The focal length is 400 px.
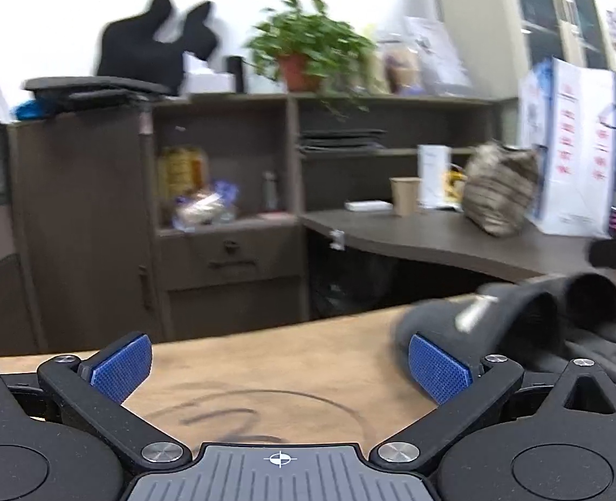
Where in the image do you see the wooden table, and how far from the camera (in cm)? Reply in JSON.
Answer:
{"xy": [293, 359], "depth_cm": 36.3}

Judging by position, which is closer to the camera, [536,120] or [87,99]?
[536,120]

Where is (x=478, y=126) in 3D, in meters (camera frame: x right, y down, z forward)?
(0.645, -0.457, 1.362)

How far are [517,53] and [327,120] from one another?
739 mm

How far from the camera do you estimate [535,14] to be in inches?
46.45

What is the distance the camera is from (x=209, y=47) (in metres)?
1.139

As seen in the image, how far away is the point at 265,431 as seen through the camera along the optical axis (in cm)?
25.6

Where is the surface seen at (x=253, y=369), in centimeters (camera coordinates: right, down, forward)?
(-4.8, 10.6, 34.6)

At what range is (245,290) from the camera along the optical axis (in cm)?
114.7

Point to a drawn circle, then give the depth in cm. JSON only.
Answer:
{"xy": [250, 415], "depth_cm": 27.6}

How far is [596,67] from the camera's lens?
130.6cm

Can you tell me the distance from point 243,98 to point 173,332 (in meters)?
0.699

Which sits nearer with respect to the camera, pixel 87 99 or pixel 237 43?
pixel 87 99

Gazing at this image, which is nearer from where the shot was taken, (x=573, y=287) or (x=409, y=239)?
(x=573, y=287)

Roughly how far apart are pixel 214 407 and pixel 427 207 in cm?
99.4

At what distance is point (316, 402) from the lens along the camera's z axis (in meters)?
0.290

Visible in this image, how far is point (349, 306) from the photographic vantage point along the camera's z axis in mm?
1298

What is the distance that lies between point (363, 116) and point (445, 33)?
0.517 meters

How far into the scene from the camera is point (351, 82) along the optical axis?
4.027 ft
